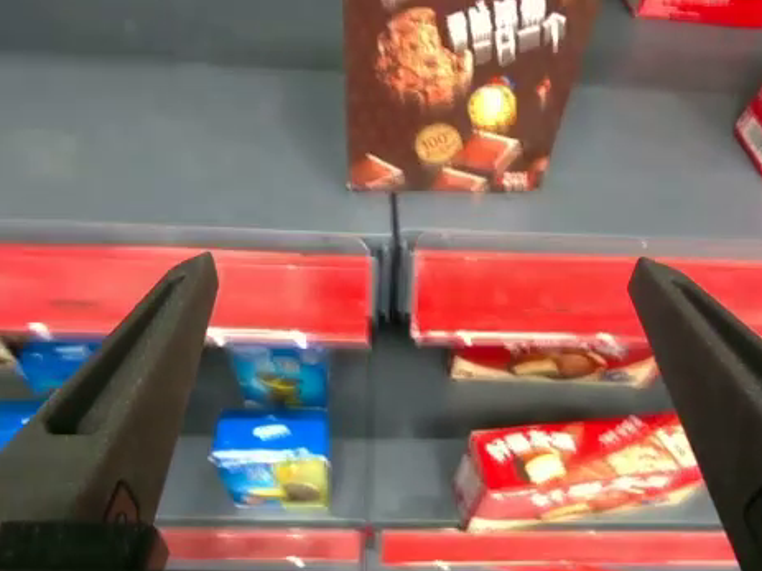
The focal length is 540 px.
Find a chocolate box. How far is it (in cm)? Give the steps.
Pixel: (463, 60)
Opposite edges: (348, 92), (568, 92)
Apparent size = 568 − 348 = 220 px
Actual size ≈ 8.8 cm
Depth = focal length × actual size ÷ apparent size = 540 × 8.8 ÷ 220 = 21.6 cm
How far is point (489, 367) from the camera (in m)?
0.643
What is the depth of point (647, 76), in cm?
33.4
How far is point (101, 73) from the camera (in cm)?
30.6
